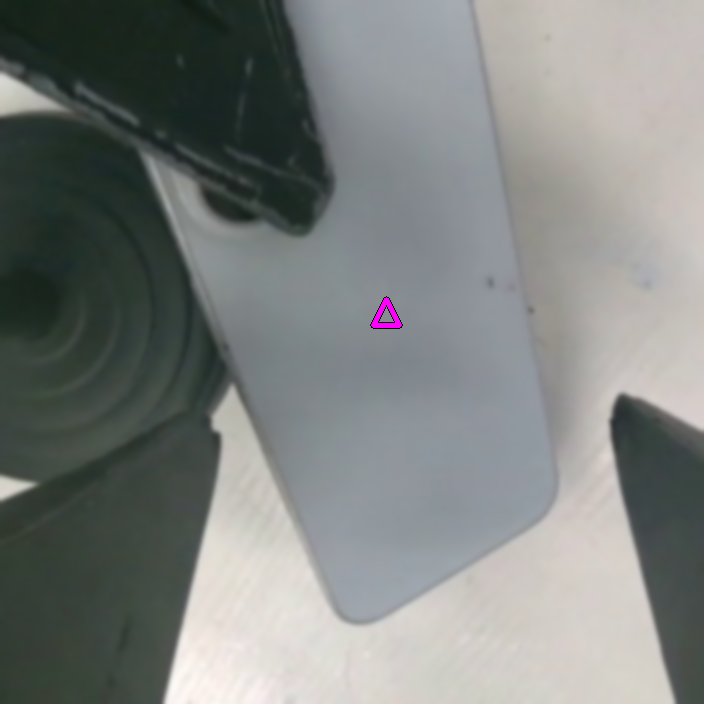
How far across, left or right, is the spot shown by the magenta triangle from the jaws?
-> left 0.006 m
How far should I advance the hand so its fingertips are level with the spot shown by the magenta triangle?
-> 0.017 m
